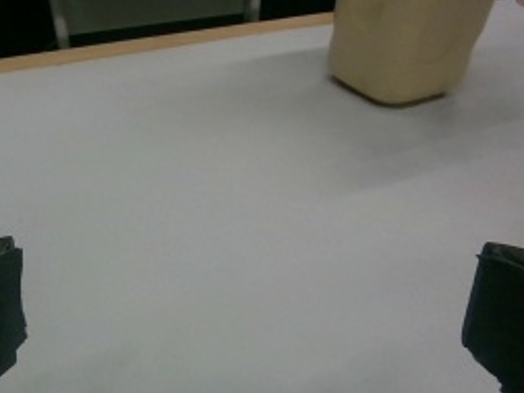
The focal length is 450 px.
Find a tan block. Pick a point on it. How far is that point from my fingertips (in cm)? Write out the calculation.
Where the fingertips would meet: at (239, 270), depth ≈ 11.4 cm
Tan block: at (404, 44), depth ≈ 29.4 cm
Forward = object depth − fingertip depth = 29.4 − 11.4 = 18.0 cm
Right of the fingertips ≈ 12.4 cm
Down from the fingertips ≈ -13.6 cm
Straight-line distance = √(forward² + right² + down²) = √(18.0² + 12.4² + (-13.6)²) = 25.7 cm
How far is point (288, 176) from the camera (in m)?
0.261
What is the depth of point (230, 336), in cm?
17.8
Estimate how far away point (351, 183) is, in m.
0.256
